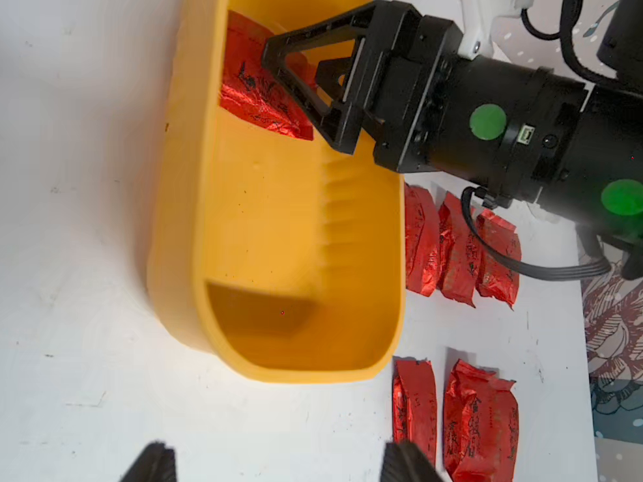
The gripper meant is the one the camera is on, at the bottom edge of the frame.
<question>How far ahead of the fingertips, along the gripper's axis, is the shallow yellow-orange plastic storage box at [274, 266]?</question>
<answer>18.1 cm or so.</answer>
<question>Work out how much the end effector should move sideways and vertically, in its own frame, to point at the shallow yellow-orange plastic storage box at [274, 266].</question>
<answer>Move the gripper 0.5 cm to the left and 7.4 cm down.</answer>
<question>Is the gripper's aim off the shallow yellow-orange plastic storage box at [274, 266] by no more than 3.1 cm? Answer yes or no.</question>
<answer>No</answer>
